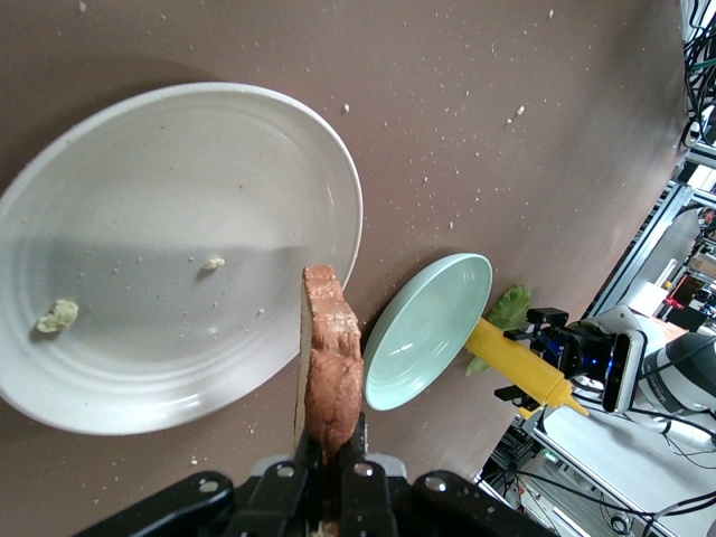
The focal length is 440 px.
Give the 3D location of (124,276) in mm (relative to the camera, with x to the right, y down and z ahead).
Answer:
(-114, 2, 207)

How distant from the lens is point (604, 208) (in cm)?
81.2

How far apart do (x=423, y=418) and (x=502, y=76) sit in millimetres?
517

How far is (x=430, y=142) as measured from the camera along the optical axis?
1.092 ft

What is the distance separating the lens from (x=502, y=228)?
1.694ft

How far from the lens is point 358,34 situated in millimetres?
238

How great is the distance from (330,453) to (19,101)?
0.16 m

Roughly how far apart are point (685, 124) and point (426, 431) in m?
0.87

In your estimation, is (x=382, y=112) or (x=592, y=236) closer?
(x=382, y=112)

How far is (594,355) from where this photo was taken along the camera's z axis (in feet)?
1.73

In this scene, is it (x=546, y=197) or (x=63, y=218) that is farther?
(x=546, y=197)

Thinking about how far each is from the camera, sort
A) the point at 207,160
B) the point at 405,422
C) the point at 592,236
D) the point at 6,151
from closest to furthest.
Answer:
the point at 6,151, the point at 207,160, the point at 405,422, the point at 592,236

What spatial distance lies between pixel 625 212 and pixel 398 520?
3.455ft

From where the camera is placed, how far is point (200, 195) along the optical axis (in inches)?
8.45

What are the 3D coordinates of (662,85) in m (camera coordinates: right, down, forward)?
(0.471, -0.294, 0.673)

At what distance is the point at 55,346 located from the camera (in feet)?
0.64

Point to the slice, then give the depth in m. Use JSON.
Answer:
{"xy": [330, 358], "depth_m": 0.143}

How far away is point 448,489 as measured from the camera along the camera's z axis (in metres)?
0.11

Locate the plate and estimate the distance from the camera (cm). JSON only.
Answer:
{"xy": [168, 257], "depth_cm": 22.0}
